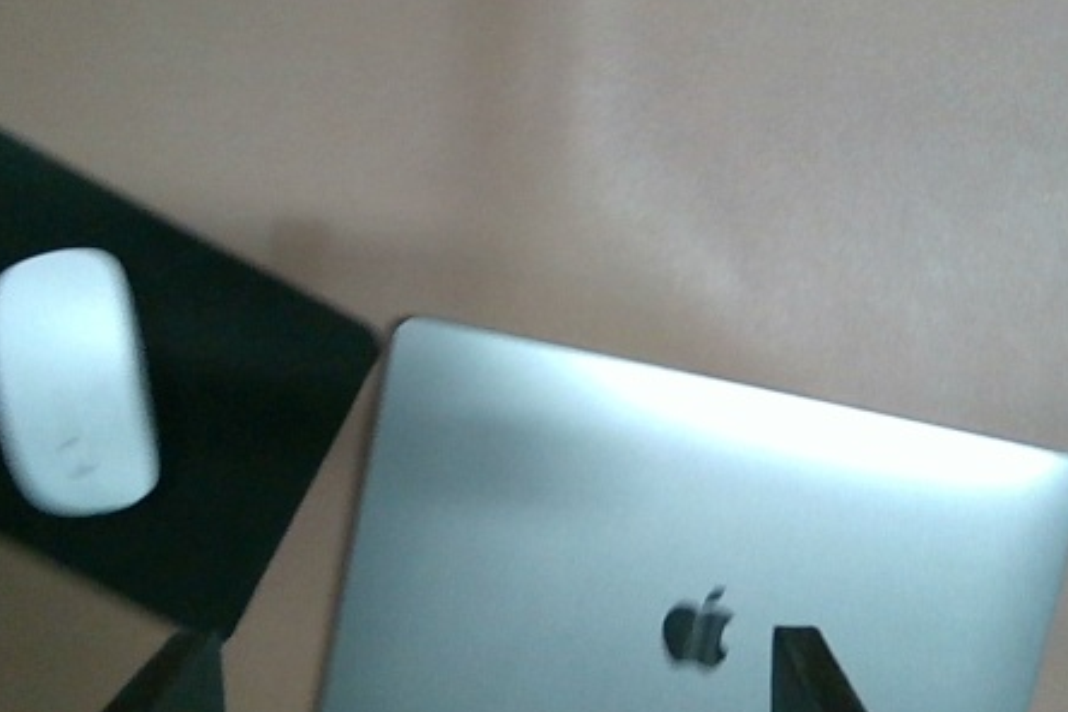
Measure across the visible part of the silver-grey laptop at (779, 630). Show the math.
True size ~ 30.4 cm
Opposite edges: (354, 543), (1033, 682)
Size in the image = sqrt((1033 - 354)**2 + (682 - 543)**2) = 693 px
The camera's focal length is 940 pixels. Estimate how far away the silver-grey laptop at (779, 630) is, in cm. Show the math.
Distance = focal length * true size / size in the image = 940 * 30.4 / 693 = 41.2 cm
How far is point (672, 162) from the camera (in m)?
0.40
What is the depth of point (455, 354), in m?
0.40
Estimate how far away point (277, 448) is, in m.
0.41
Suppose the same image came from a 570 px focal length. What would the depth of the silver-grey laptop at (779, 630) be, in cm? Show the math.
Distance = focal length * true size / size in the image = 570 * 30.4 / 693 = 25.0 cm
